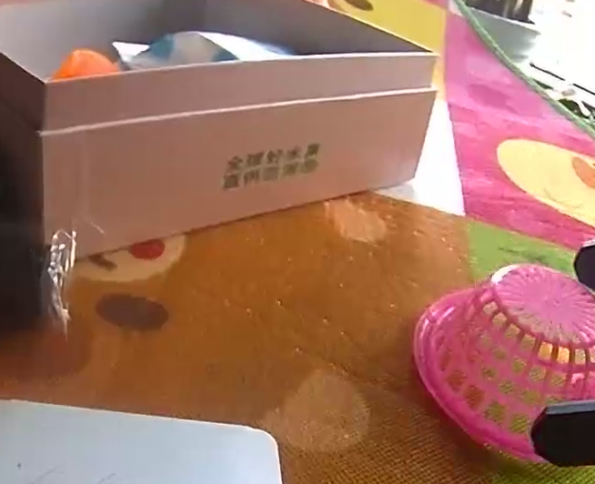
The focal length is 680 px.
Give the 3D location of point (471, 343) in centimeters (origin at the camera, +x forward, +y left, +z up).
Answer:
(20.0, -5.3, -2.9)

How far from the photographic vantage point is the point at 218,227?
27.3cm

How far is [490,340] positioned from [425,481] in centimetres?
4.5

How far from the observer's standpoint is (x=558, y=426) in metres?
0.163

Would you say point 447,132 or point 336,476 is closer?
point 336,476

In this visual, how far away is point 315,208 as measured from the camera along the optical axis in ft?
0.990

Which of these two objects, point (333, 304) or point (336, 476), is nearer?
point (336, 476)

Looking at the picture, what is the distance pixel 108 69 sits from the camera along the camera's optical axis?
1.050ft

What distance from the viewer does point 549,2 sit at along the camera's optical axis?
179.6cm

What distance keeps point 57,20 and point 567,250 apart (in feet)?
1.013

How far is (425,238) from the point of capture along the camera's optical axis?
301 millimetres

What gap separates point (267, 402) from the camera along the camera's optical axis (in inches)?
7.63

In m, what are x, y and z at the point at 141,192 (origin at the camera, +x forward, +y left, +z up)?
(0.239, 0.055, 0.018)

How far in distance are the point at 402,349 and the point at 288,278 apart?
5.1cm

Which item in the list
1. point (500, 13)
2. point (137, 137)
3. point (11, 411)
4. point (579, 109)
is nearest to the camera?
point (11, 411)

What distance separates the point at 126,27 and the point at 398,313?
26.6 cm

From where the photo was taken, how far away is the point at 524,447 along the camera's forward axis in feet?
0.614

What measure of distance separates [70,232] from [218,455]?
106 millimetres

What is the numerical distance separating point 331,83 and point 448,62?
32.8 cm

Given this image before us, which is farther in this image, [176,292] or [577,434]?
[176,292]

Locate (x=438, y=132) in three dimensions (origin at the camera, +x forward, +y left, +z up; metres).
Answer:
(0.431, -0.093, 0.071)

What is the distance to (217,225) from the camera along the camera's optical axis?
272 millimetres

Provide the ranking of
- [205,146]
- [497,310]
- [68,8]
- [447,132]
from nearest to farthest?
1. [497,310]
2. [205,146]
3. [68,8]
4. [447,132]
